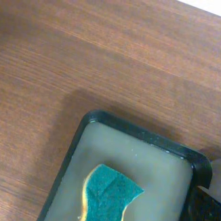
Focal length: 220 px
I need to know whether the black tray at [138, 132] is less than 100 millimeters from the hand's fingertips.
No
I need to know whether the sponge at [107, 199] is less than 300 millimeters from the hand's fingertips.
Yes
